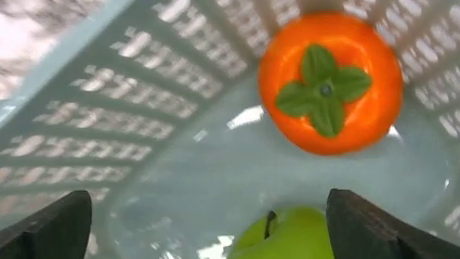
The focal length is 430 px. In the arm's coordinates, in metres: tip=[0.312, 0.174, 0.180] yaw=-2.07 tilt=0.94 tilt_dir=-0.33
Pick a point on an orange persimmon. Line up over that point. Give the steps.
Orange persimmon: at (330, 83)
Going straight down, the gripper lands at: (265, 179)
Gap right in the picture ≈ 0.045 m
Gap up in the picture ≈ 0.058 m
Picture right, in the arm's axes = (cos(yaw), sin(yaw)) = (cos(-2.07), sin(-2.07)) = (-0.479, -0.878)
Picture up, in the arm's axes = (-sin(yaw), cos(yaw)) = (0.878, -0.479)
Move = gap right × picture right + gap up × picture up = 0.045 × (-0.479, -0.878) + 0.058 × (0.878, -0.479) = (0.029, -0.067) m
New position = tip + move = (0.312, 0.174) + (0.029, -0.067) = (0.341, 0.107) m
Distance to move = √(0.029² + (-0.067)²) = 0.073 m
Lined up before moving (within 0.02 m)? 0.073 ≥ 0.02, so no
